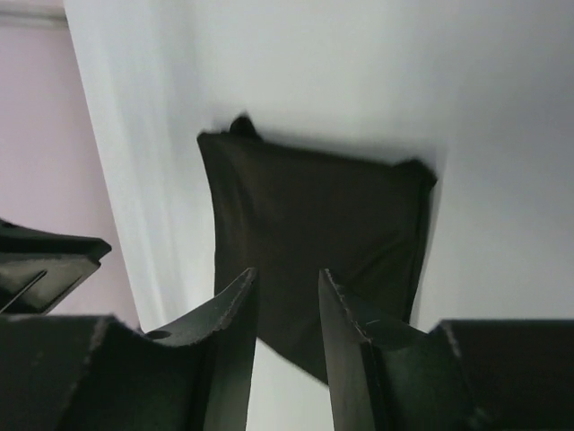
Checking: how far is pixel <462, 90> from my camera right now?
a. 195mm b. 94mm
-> a
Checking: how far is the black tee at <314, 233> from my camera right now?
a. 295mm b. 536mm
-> a
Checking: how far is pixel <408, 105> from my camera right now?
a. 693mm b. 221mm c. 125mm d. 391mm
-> b
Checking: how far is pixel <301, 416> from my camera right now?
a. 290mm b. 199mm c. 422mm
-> c
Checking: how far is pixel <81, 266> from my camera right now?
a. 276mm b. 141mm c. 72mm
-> a
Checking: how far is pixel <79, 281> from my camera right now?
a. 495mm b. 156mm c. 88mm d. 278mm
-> d
